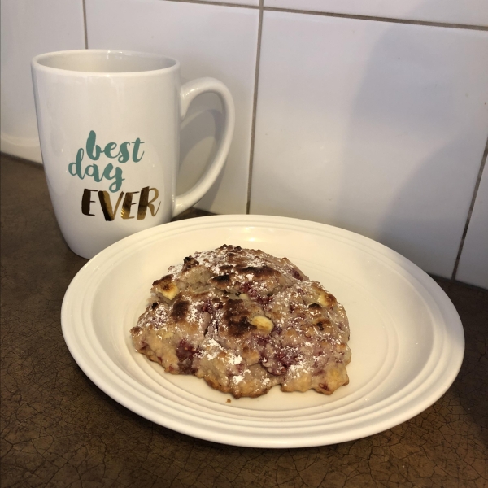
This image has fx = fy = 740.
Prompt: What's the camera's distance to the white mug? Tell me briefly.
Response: Approximately 432mm.

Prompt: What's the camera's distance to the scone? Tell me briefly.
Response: Approximately 376mm.

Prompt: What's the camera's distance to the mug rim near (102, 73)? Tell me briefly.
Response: Approximately 414mm.

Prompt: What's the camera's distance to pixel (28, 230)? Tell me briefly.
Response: Approximately 528mm.

